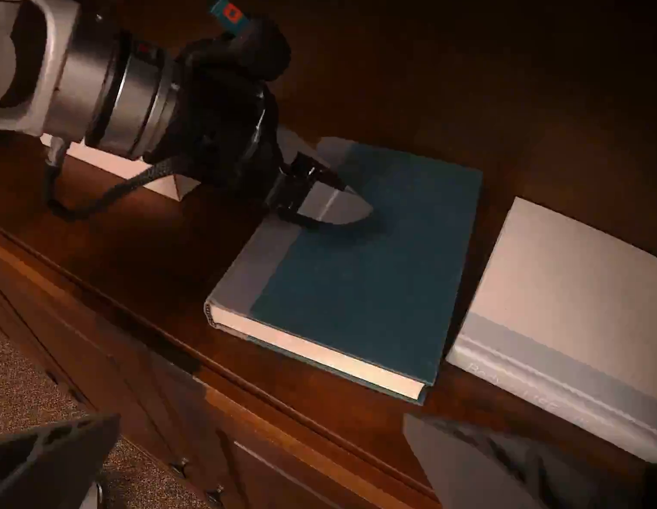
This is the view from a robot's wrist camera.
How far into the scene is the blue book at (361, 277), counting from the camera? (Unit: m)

Estimated at 0.309 m.

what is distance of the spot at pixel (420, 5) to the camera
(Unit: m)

About 0.350 m.

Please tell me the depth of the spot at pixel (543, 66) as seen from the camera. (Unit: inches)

Around 13.2 in.

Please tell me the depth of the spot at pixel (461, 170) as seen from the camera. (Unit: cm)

41.2 cm.

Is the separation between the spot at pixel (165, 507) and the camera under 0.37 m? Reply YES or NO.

NO

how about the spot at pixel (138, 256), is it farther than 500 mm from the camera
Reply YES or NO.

NO

